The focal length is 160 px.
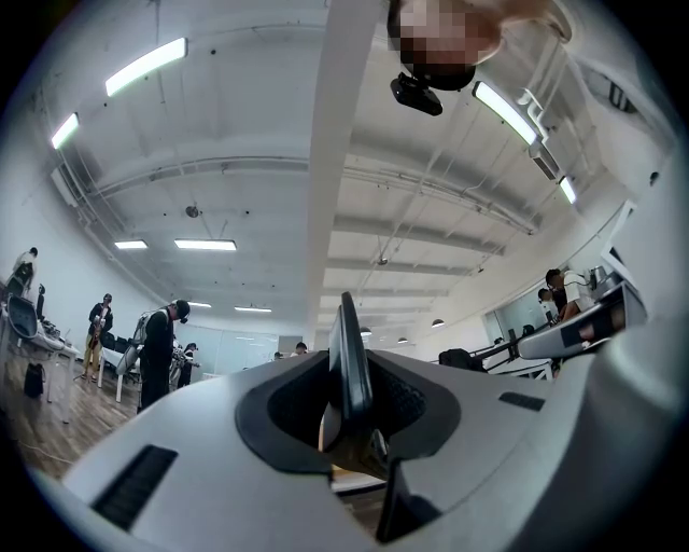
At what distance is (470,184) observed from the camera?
92.02 inches

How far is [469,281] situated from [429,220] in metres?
4.206

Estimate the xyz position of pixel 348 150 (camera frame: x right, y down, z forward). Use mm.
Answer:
(65, -1640, 1859)

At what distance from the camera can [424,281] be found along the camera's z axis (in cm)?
586.3

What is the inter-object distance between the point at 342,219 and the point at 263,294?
4.448 meters

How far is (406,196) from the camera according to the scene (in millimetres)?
2754

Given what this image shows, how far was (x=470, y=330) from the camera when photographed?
17.599ft

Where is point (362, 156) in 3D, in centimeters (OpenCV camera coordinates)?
(25.4, -158.3, 191.9)

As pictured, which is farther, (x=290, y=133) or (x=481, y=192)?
(x=481, y=192)

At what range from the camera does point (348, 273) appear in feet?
16.566

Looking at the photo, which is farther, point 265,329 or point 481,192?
point 265,329

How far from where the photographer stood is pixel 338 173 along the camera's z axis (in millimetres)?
929

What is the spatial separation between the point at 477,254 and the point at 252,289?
795.2 centimetres

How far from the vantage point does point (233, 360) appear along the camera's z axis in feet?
16.262

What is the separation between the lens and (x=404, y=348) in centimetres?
772.6

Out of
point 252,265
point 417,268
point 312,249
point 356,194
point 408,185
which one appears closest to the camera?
point 312,249

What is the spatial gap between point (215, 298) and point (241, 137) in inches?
250.94
